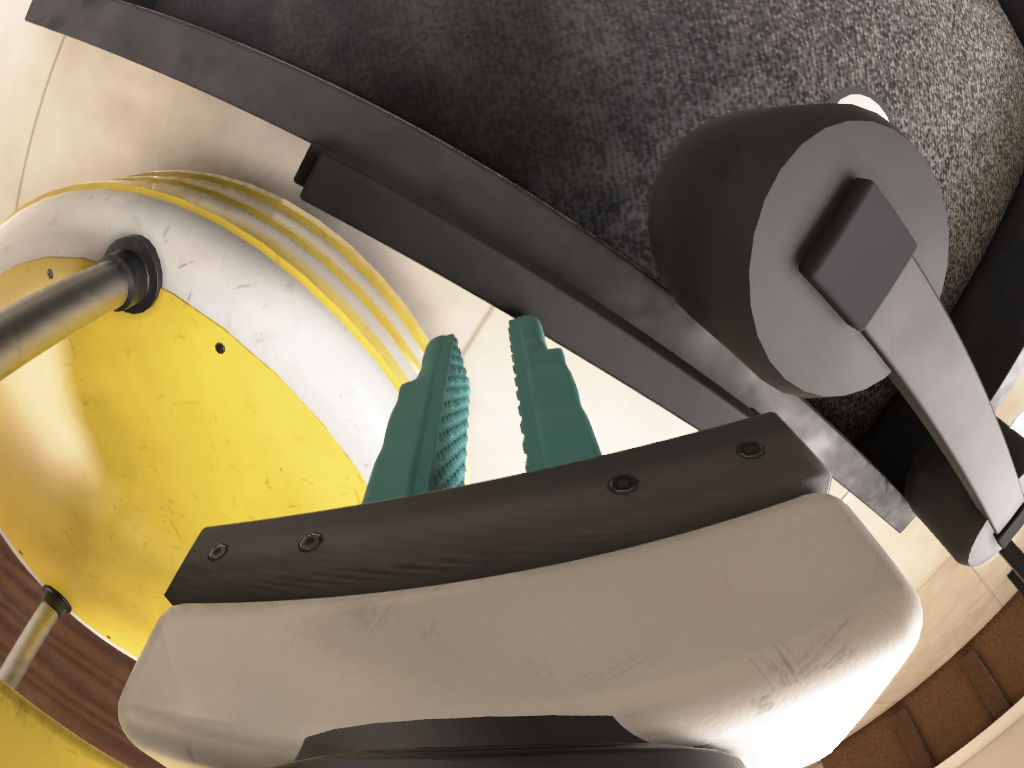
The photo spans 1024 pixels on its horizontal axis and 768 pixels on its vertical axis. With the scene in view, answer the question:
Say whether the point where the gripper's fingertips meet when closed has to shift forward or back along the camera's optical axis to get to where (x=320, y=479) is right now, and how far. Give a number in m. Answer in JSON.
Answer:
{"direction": "forward", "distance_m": 0.100}

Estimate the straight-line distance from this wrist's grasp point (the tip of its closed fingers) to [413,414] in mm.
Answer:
65

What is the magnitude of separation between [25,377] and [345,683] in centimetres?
40.8

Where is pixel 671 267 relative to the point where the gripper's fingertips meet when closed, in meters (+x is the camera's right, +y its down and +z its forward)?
(0.074, -0.036, 0.000)

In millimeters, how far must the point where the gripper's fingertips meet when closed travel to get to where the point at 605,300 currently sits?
72

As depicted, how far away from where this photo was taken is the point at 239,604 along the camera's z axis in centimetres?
6.0

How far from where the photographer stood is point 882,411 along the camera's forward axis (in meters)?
0.39

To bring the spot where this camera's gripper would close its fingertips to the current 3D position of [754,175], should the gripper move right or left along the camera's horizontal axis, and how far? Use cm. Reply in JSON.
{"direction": "right", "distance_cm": 8.2}

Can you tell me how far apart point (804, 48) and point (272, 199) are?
0.41 m

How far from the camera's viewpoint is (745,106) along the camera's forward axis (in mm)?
266

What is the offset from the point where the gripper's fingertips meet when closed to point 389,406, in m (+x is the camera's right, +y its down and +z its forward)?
(-0.065, 0.025, 0.098)

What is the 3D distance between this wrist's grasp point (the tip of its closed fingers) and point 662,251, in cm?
8.5

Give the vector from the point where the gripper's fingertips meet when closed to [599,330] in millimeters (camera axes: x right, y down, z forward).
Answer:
(44, -10, 3)

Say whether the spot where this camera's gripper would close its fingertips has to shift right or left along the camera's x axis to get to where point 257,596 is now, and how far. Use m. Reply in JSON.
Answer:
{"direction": "left", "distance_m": 0.030}

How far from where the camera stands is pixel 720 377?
0.25 meters

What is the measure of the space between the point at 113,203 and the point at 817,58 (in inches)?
19.15

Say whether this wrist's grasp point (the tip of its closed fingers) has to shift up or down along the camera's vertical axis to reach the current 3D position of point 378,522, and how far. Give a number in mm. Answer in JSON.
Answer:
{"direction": "down", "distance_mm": 33}

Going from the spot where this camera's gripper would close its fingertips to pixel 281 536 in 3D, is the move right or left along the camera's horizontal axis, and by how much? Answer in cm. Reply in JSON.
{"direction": "left", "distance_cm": 3.1}

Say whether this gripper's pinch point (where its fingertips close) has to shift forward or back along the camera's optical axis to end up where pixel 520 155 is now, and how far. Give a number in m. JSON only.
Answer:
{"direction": "forward", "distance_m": 0.095}

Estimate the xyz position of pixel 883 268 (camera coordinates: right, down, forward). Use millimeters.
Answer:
(122, -38, 123)
